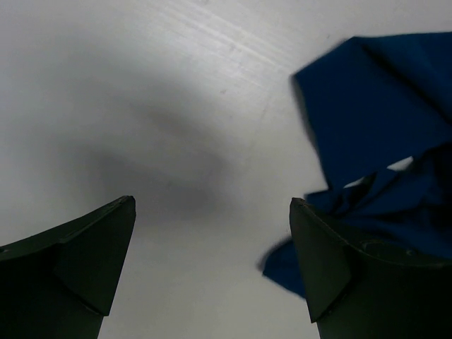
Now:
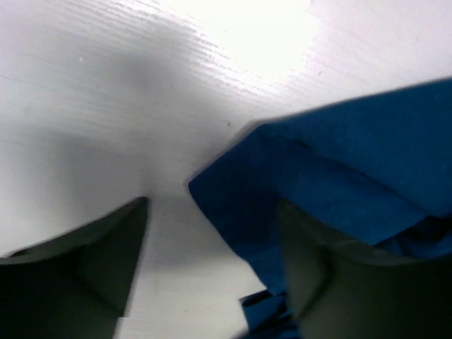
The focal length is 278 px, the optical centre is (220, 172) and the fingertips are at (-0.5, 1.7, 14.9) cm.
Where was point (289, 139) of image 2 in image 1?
[370, 52]
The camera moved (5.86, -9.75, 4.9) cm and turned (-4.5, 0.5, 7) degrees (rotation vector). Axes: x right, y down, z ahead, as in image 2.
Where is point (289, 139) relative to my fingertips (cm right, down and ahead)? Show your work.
Match in image 1: (370, 52)
Lens distortion: small
Corrected for the turn = (370, 52) rotated by (4.5, -0.5, -7) degrees = (355, 8)
Disparity in y = 8 − 139 = -131 px
Pixels from centre = 8 − 172 = -164 px
Depth = (focal length × move down − pixels from centre × move ahead) ÷ disparity = (278 × (-9.75) − (-164) × 4.9) ÷ (-131) = (-2710.5 − (-803.6)) ÷ (-131) = -1906.9 ÷ (-131) = 14.6 cm
Right of the camera = (x − centre x) × depth ÷ focal length = (289 − 220) × 14.6 ÷ 278 = 3.6 cm
Down from the camera = (y − centre y) × depth ÷ focal length = (139 − 172) × 14.6 ÷ 278 = -1.7 cm
Offset = (right, down, depth) − fingertips = (3.6, -1.7, 14.6) − (-0.5, 1.7, 14.9) = (4.1, -3.4, -0.3) cm
Between the fingers? no
